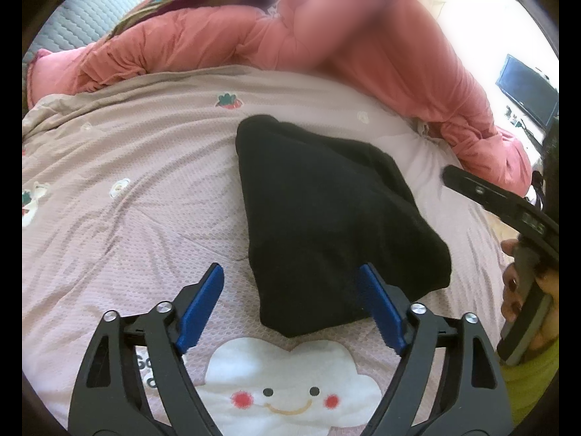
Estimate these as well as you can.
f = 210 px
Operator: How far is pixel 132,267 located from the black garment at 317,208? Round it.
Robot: About 0.17 m.
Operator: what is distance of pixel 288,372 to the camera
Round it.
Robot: About 0.12 m.
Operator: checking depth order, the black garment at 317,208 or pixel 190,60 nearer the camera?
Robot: The black garment at 317,208.
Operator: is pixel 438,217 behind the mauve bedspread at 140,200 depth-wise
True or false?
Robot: True.
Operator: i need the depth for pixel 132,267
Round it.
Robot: About 0.14 m.
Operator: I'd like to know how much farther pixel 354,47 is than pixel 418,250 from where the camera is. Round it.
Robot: About 0.24 m.
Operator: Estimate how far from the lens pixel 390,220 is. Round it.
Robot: About 0.15 m.
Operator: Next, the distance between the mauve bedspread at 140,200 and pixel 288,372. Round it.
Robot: About 0.22 m.
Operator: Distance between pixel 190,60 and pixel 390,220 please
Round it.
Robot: About 0.48 m.
